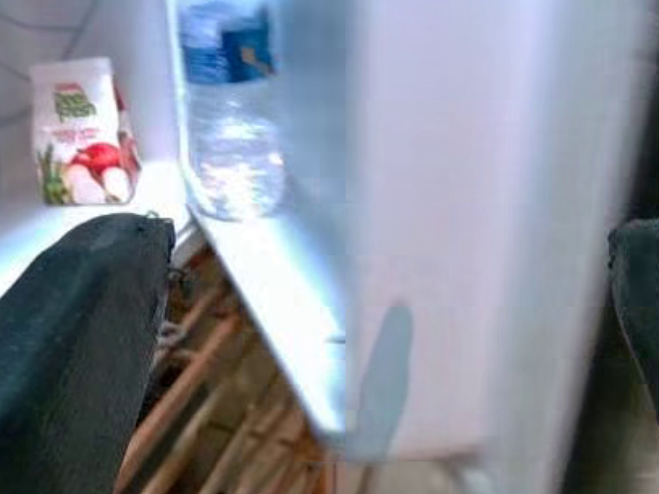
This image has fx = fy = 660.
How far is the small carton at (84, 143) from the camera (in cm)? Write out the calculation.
True size ≈ 11.9 cm
Edges: (76, 60), (91, 203)
Size in the image = √((91 - 76)² + (203 - 60)²) = 144 px
Depth = focal length × true size / size in the image = 660 × 11.9 / 144 = 54.5 cm
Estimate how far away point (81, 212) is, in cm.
53.9
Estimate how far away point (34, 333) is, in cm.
6.5
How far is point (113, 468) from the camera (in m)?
0.079
